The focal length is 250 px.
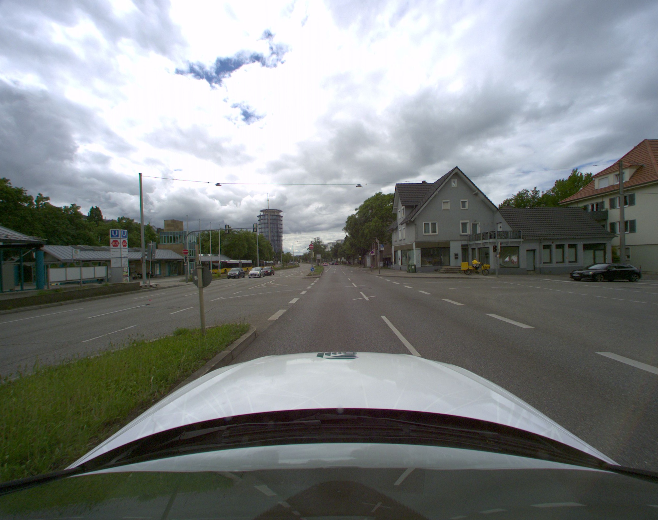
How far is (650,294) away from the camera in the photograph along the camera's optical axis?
11963mm

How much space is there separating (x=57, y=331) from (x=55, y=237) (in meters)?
63.8

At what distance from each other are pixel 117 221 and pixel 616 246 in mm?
92814

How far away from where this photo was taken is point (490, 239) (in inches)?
969

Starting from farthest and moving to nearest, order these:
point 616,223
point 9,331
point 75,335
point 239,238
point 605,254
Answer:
point 239,238
point 616,223
point 605,254
point 9,331
point 75,335

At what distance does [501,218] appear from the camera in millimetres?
27703

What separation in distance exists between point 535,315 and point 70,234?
64.0 m

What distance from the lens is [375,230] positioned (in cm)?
4310

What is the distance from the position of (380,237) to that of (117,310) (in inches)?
1521

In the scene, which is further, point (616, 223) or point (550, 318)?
point (616, 223)

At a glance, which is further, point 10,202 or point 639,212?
point 10,202

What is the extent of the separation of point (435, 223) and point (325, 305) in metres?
24.1

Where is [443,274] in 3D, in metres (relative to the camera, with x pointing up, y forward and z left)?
(-1.57, 24.31, -10.85)

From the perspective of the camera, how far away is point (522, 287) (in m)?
14.5

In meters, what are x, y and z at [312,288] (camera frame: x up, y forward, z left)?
(-1.89, 15.52, 1.33)

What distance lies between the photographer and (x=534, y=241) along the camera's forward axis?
24.4m

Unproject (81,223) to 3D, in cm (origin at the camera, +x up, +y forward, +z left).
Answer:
(686, 4808, 4925)

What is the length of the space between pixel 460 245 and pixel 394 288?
18.4 metres

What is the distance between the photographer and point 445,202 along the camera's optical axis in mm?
28679

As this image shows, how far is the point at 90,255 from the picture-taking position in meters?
31.2

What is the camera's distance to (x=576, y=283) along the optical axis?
16813 millimetres

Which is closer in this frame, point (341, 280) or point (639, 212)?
point (341, 280)

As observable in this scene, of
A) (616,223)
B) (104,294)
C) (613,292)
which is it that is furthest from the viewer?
(616,223)
